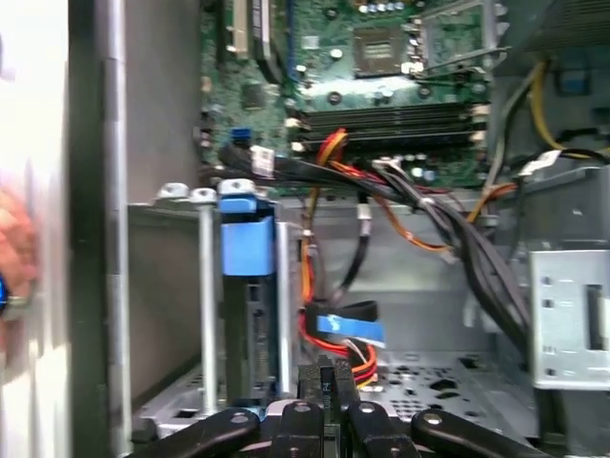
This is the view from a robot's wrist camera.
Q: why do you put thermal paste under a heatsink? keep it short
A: To improve heat transfer
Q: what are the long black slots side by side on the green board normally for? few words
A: Holding RAM modules
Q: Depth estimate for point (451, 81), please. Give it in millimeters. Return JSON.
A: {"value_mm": 311}
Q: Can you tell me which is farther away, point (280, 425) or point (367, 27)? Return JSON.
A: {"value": "point (367, 27)"}
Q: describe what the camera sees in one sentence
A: The inside of an open desktop computer case, with a green circuit board at the top, bundles of cables across the middle, a blue plastic part on the left and the black gripper at the bottom edge.
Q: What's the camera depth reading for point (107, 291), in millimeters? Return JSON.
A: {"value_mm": 183}
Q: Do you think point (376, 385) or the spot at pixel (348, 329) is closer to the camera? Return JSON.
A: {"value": "spot at pixel (348, 329)"}
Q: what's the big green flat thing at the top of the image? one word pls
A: Motherboard
